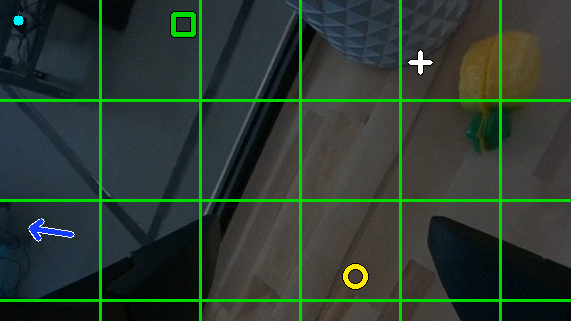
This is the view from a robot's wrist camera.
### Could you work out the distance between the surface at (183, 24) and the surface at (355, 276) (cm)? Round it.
It's about 199 centimeters.

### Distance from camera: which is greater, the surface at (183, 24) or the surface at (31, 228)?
The surface at (31, 228) is more distant.

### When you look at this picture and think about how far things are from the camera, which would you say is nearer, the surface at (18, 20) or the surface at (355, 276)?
It looks like the surface at (355, 276) is nearer.

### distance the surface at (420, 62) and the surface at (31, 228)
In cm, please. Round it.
That's roughly 328 centimeters.

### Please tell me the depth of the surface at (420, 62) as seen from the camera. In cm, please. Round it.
Its depth is about 29 centimeters.

